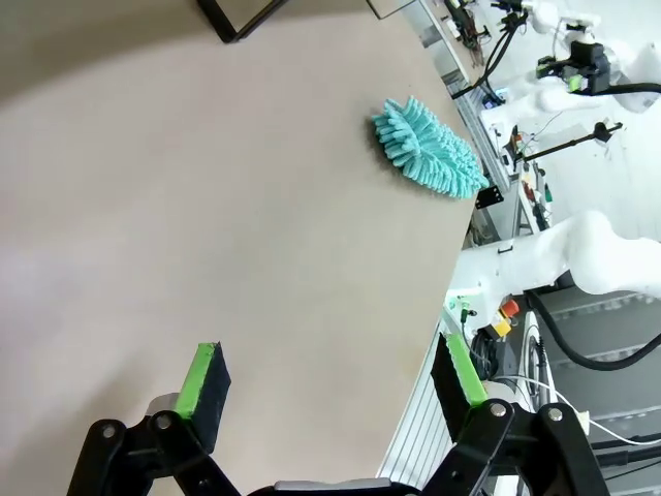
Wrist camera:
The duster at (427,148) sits 46.2 cm from the camera.
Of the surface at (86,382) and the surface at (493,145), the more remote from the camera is the surface at (493,145).
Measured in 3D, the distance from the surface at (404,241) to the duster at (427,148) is 12.8 cm.
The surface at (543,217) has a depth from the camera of 188.0 cm.
